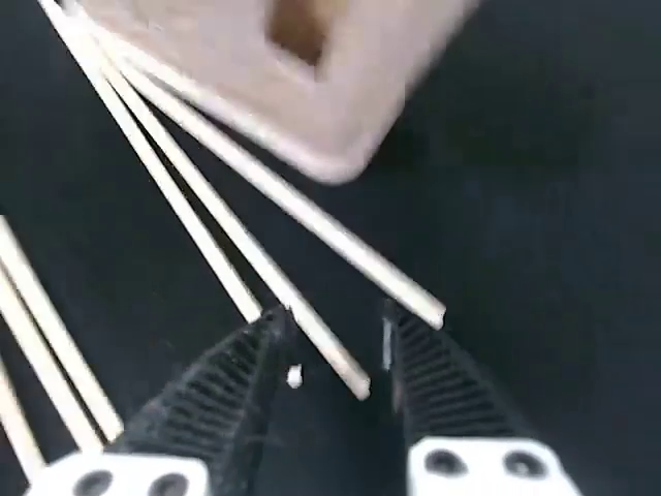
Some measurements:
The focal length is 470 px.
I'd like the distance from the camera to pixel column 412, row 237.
191 millimetres
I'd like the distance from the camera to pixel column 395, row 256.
188 millimetres
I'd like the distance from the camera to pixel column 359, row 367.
178 millimetres
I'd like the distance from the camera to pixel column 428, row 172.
198 millimetres
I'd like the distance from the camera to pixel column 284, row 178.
186 millimetres
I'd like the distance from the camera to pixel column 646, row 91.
229 millimetres
